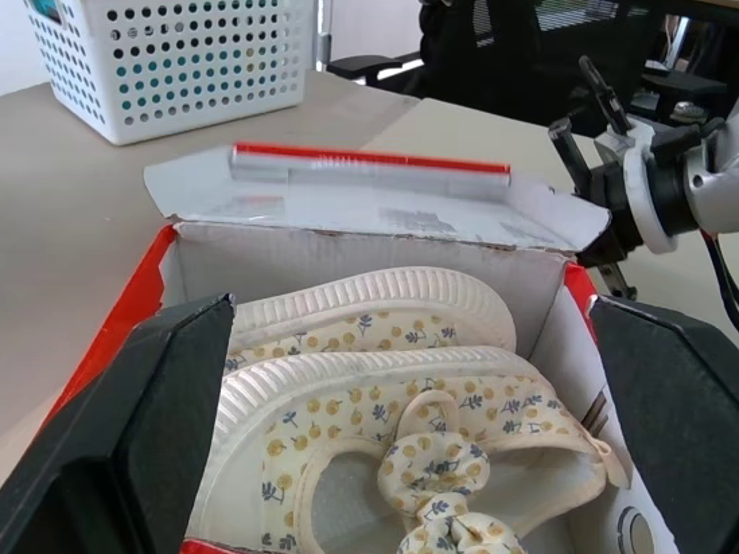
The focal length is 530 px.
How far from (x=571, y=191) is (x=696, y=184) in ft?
0.664

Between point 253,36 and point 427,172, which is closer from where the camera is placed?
point 427,172

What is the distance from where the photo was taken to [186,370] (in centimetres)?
7.7

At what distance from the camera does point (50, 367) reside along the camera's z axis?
0.275 m

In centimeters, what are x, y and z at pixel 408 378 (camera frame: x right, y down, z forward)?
(1.4, 3.8, 19.7)

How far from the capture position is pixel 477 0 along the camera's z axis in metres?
1.046

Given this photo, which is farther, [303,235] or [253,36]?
[253,36]

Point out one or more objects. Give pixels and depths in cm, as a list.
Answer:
- bow (443, 472): 18.4 cm

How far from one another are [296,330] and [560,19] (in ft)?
3.324

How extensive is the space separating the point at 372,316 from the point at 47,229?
28.0 cm

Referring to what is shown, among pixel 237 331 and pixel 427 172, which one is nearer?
pixel 237 331

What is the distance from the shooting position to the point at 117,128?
46.8 centimetres

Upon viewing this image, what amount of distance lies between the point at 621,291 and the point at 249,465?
256mm

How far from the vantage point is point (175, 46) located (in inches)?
18.24

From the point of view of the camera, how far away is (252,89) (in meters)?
0.535

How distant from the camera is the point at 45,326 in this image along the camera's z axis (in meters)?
0.299

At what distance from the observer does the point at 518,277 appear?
25.5 cm

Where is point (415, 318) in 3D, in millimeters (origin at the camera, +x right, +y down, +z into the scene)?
(19, 17, 224)
